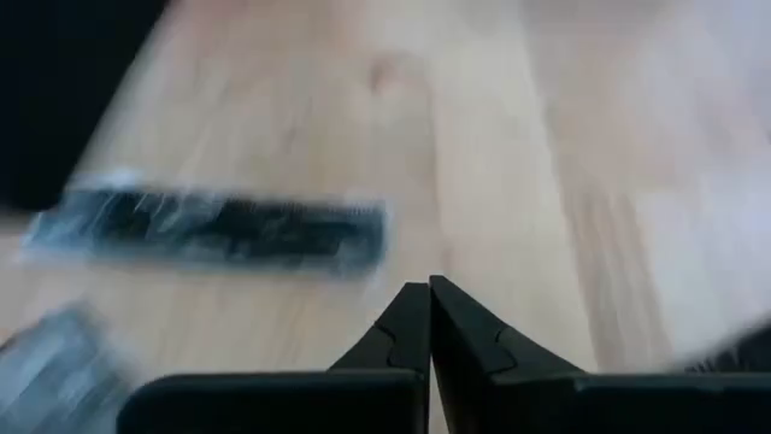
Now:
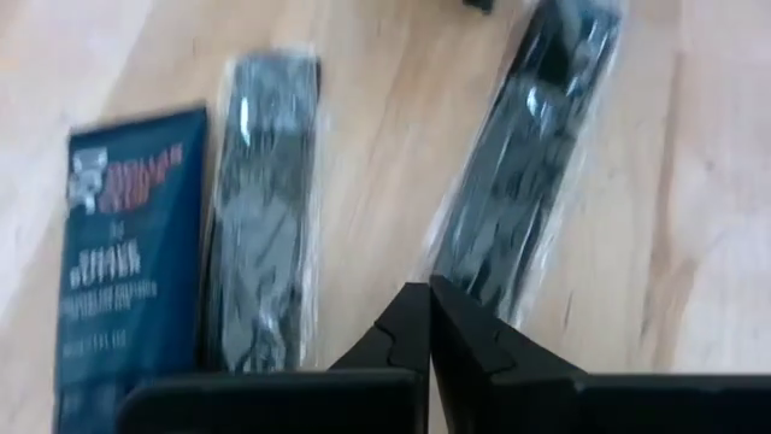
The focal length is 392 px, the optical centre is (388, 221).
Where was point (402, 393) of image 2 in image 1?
on the gripper
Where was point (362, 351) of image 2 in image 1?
on the gripper
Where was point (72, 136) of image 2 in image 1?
out of view
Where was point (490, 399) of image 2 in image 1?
on the gripper
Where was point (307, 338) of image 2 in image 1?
out of view
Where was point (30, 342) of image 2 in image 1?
out of view
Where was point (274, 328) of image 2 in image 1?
out of view
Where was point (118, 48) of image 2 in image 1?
out of view
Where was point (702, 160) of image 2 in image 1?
hidden
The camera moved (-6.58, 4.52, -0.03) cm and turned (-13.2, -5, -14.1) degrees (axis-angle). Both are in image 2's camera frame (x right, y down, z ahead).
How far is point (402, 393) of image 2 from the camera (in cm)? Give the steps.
In image 1: it moves with the camera, so can't triangulate
Depth by eye ≈ 3.6 cm
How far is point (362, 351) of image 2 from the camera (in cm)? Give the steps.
In image 1: it moves with the camera, so can't triangulate
Depth by eye ≈ 6.6 cm
